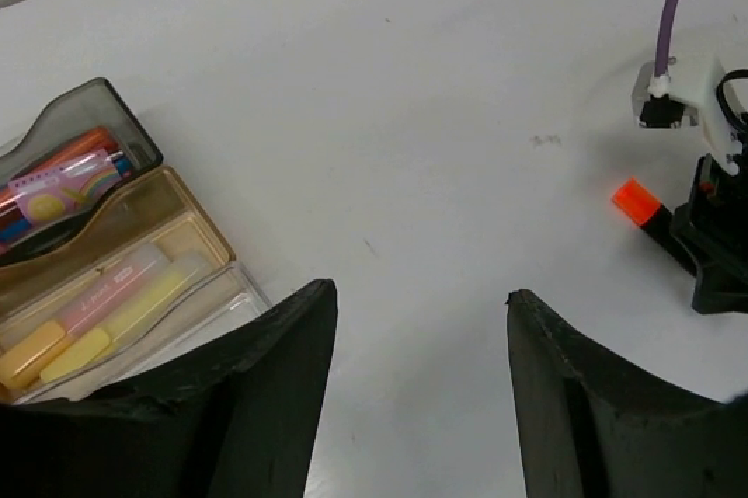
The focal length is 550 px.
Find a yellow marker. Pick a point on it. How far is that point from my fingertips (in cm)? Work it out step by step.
Where the fingertips would meet: pixel (418, 298), depth ≈ 14.9 cm
Yellow marker: pixel (17, 368), depth ≈ 32.9 cm
Forward = object depth - fingertip depth = 32.9 - 14.9 = 18.0 cm
Right of the fingertips ≈ -24.9 cm
Down from the fingertips ≈ 6.3 cm
Distance = √(forward² + right² + down²) = √(18.0² + (-24.9)² + 6.3²) = 31.4 cm
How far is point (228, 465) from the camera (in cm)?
7.8
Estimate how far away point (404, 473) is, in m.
0.362
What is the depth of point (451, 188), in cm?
43.7
